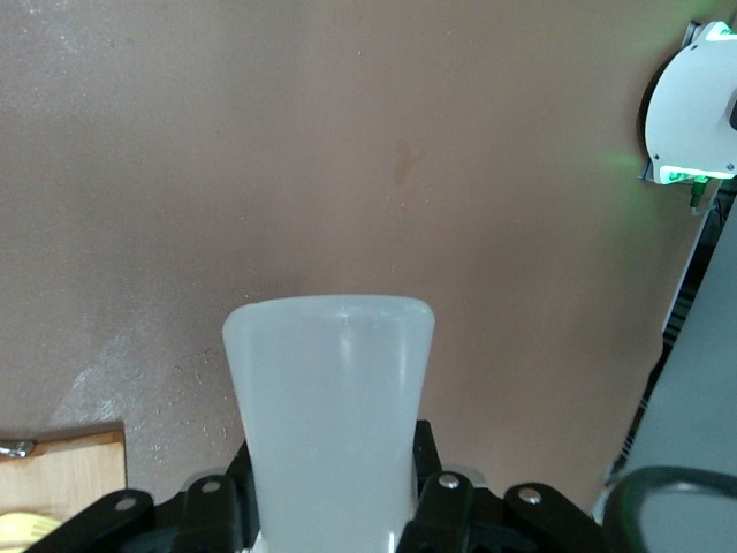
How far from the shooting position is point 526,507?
103mm

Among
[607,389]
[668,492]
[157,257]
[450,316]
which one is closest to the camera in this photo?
[668,492]

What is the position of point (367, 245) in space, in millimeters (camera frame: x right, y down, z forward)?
(-3, -31, 430)

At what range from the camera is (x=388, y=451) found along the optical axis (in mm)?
137

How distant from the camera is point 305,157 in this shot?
1.220 feet

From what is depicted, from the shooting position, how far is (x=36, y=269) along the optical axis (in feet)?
1.027

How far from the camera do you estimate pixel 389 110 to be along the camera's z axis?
0.390 metres

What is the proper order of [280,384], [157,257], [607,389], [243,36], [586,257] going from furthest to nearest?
1. [607,389]
2. [586,257]
3. [157,257]
4. [243,36]
5. [280,384]

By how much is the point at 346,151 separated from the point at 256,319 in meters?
0.273

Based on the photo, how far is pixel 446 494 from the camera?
0.110m

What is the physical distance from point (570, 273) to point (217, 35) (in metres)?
0.491

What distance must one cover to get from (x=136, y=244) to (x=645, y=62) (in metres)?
0.571

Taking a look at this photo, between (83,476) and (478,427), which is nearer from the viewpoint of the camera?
(83,476)

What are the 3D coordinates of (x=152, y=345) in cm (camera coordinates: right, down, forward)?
(-18.3, 5.6, 37.0)

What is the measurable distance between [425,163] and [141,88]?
24.4 cm

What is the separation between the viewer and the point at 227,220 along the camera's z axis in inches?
14.22

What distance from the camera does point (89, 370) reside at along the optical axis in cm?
35.4

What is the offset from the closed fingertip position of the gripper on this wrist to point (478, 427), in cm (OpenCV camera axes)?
(16.0, 14.8, 45.3)

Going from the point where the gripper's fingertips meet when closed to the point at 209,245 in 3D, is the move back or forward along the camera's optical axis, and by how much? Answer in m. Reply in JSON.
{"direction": "forward", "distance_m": 0.198}

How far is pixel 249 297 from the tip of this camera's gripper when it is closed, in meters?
0.252

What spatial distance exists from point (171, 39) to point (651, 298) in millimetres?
733

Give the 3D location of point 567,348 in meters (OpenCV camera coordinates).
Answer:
(0.284, 0.102, 0.645)

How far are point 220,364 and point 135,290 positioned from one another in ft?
0.330

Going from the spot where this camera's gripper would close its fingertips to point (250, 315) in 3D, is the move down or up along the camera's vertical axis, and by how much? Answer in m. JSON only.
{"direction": "up", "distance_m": 0.048}

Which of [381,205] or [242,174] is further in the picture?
[381,205]

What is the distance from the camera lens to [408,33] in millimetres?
373

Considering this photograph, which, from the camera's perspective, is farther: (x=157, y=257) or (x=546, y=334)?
(x=546, y=334)
